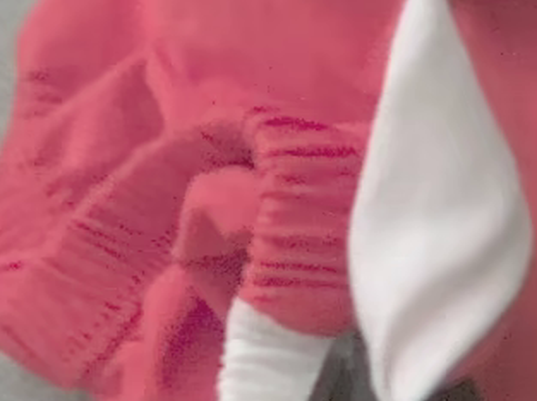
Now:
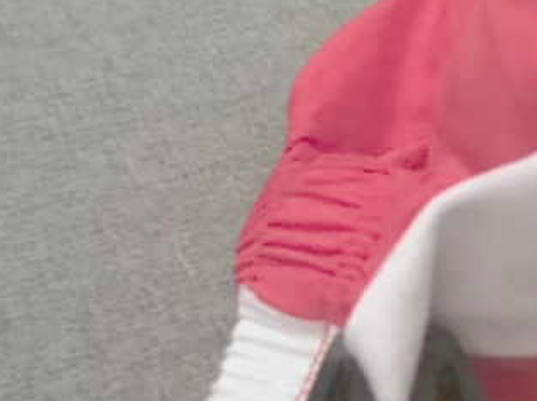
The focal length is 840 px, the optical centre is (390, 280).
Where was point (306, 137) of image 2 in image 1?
[27, 94]
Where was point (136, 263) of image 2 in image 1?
out of view
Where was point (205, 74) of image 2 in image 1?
out of view
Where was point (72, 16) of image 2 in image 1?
out of view
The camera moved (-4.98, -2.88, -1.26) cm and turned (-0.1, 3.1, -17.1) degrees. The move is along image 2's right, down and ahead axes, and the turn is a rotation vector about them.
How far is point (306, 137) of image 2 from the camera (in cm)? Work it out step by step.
In image 1: (27, 94)
Lens distortion: small
Corrected for the turn = (27, 94) rotated by (0.1, -3.1, 17.1) degrees = (46, -20)
Disparity in x = 46 - 306 = -260 px
Pixels from centre = 46 - 390 = -344 px
Depth = (focal length * move right - pixels from centre * move ahead) / disparity = (840 * (-4.98) - (-344) * (-1.26)) / (-260) = (-4183.2 - 433.44) / (-260) = -4616.64 / (-260) = 17.8 cm
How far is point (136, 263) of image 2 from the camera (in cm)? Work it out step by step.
In image 1: out of view, so can't triangulate
Estimated depth ~ 18.3 cm
